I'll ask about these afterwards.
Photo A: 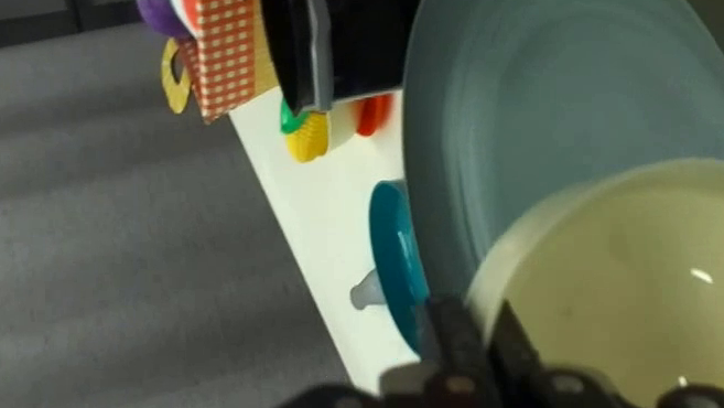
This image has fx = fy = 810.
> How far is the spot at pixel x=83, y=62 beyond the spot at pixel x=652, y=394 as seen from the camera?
Close to 1.346 m.
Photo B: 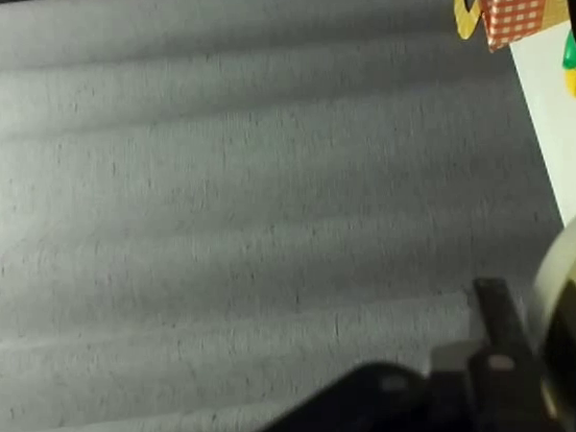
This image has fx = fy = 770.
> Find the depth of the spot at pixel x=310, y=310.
It's roughly 1.194 m from the lens.
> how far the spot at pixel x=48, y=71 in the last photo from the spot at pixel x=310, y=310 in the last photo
It comes to 0.801 m.
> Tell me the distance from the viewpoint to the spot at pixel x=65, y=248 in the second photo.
I'd say 1.358 m.
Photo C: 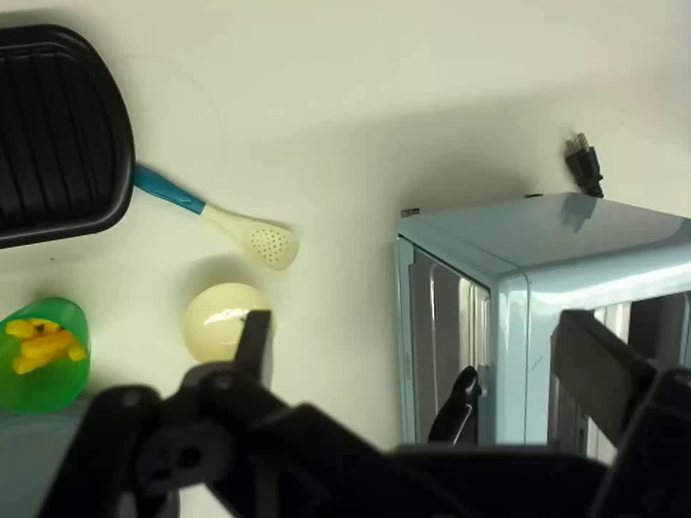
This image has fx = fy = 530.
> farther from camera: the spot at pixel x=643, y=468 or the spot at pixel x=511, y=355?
the spot at pixel x=511, y=355
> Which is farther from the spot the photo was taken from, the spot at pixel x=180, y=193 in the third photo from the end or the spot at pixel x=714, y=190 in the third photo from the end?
Probably the spot at pixel x=180, y=193 in the third photo from the end.
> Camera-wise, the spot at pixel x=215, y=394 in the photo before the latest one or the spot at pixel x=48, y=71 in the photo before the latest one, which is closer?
Closer: the spot at pixel x=215, y=394 in the photo before the latest one
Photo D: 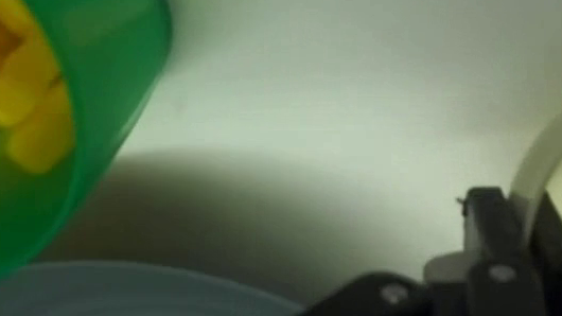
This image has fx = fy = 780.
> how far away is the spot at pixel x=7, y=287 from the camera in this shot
It's 0.241 m away.
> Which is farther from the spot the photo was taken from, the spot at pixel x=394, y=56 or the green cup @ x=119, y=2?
It would be the spot at pixel x=394, y=56.
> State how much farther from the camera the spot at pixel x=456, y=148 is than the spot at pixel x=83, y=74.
0.060 m, approximately.
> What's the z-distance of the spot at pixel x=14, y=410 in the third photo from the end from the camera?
Its depth is about 1.181 m.
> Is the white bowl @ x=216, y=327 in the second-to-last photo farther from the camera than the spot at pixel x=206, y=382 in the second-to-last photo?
yep
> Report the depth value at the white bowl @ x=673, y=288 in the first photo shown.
The white bowl @ x=673, y=288 in the first photo shown sits about 0.187 m away.
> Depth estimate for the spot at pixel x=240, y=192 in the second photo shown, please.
I'd say 1.355 m.
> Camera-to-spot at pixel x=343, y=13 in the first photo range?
0.393 m, roughly.
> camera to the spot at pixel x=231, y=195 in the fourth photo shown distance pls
The spot at pixel x=231, y=195 in the fourth photo shown sits about 0.224 m away.
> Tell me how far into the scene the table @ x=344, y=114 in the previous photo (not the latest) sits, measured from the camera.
It's about 0.454 m away.
